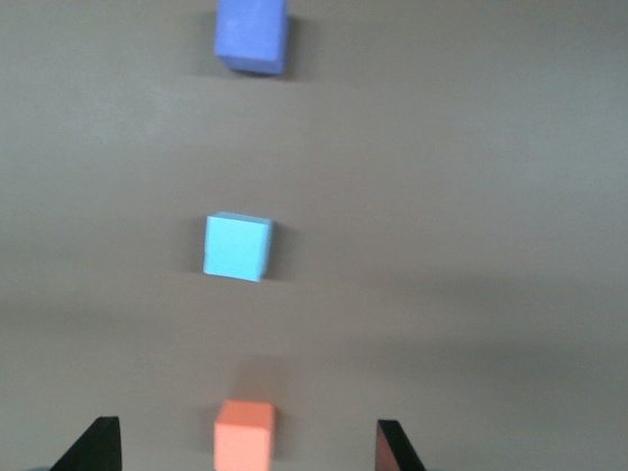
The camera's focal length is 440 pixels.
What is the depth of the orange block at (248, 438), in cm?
51.7
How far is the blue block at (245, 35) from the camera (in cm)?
42.1
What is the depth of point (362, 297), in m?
0.51
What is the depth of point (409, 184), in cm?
48.1
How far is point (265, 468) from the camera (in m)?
0.51
